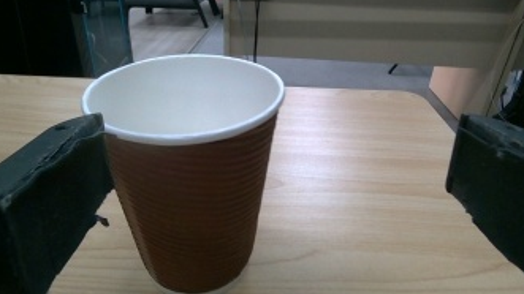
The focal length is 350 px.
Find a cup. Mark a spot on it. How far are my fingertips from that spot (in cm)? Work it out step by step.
Where the fingertips would meet: pixel (276, 125), depth ≈ 11.2 cm
Cup: pixel (184, 177), depth ≈ 12.9 cm
Forward = object depth − fingertip depth = 12.9 − 11.2 = 1.7 cm
Right of the fingertips ≈ -3.3 cm
Down from the fingertips ≈ 2.1 cm
Straight-line distance = √(forward² + right² + down²) = √(1.7² + (-3.3)² + 2.1²) = 4.3 cm
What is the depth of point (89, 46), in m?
1.572
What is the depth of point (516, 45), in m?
1.378
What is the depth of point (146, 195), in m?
0.136
